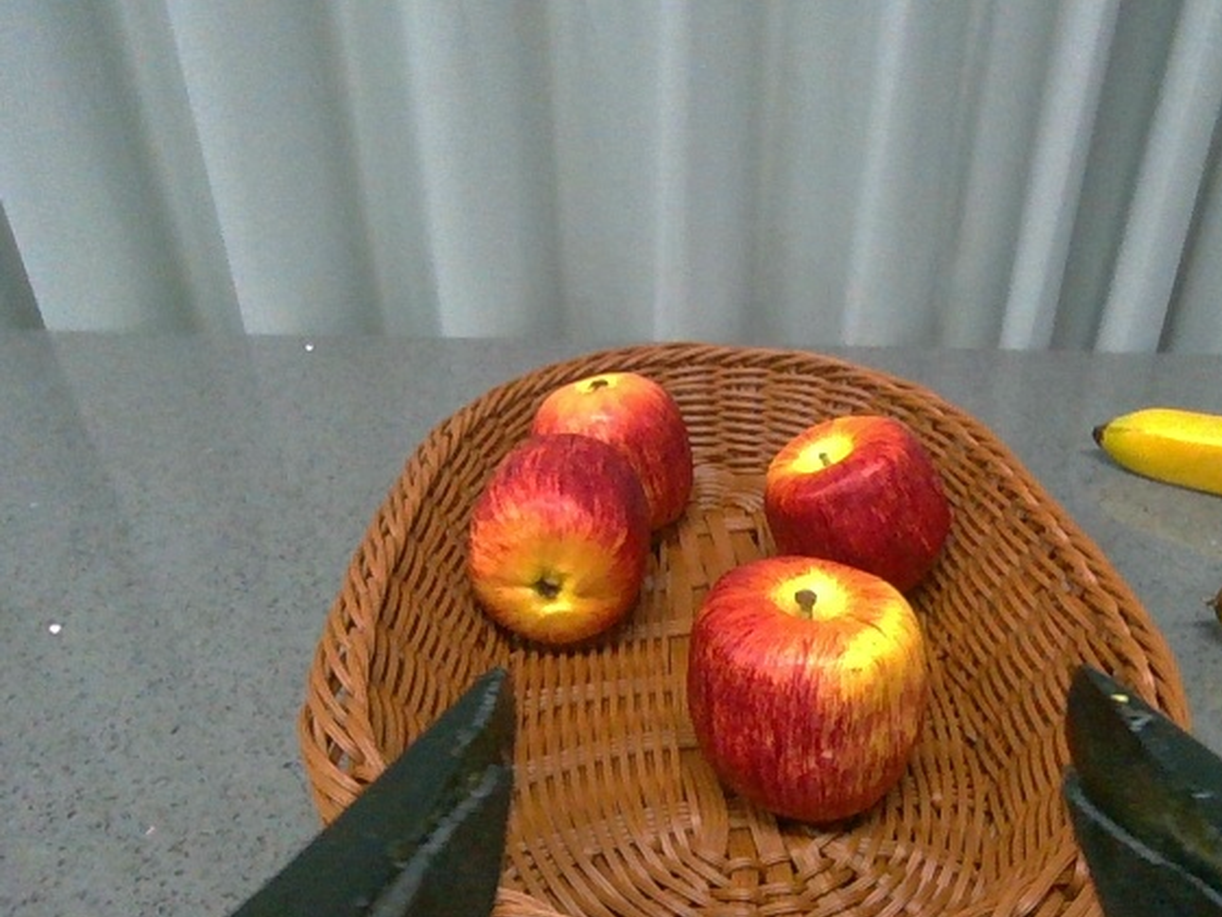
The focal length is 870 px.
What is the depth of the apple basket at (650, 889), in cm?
23.2
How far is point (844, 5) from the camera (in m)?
0.561
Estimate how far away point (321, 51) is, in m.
0.593
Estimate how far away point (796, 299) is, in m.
0.668
